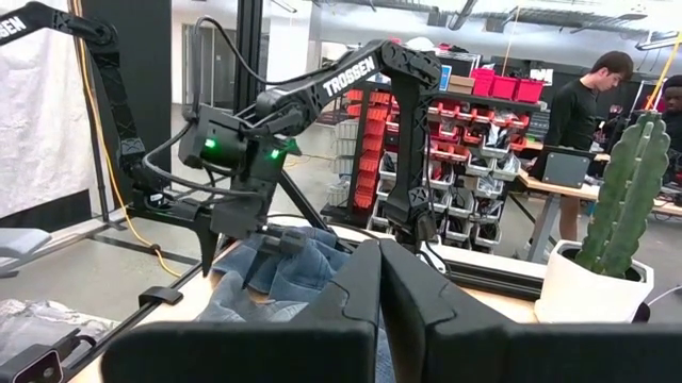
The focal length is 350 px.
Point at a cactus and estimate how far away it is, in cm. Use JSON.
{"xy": [637, 165], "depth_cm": 48.3}
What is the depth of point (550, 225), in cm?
227.0
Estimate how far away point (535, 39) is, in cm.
469.2
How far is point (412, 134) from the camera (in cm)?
61.3
